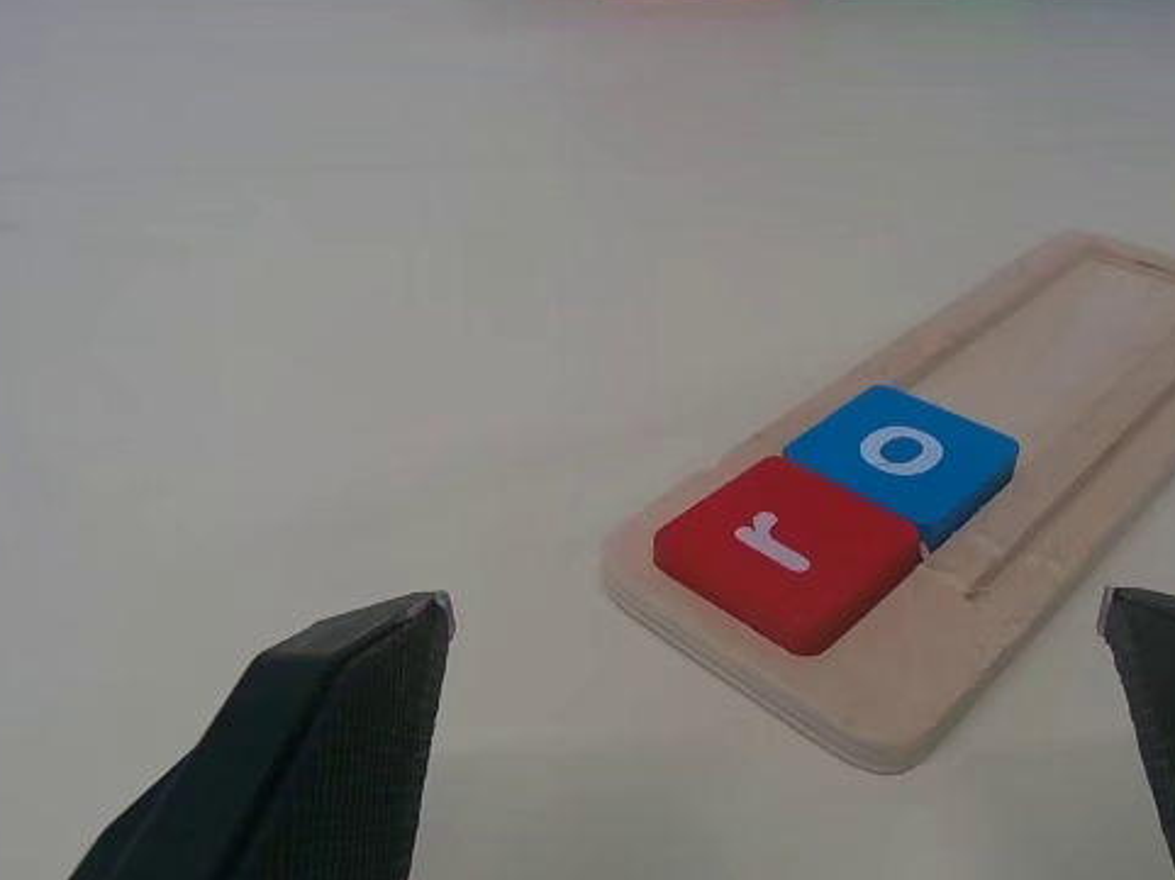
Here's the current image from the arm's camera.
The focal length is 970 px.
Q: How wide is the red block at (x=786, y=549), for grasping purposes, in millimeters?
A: 34mm
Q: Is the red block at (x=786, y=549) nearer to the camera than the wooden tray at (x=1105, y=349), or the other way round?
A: the red block
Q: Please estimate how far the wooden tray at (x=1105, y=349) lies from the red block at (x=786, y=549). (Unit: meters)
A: 0.104m
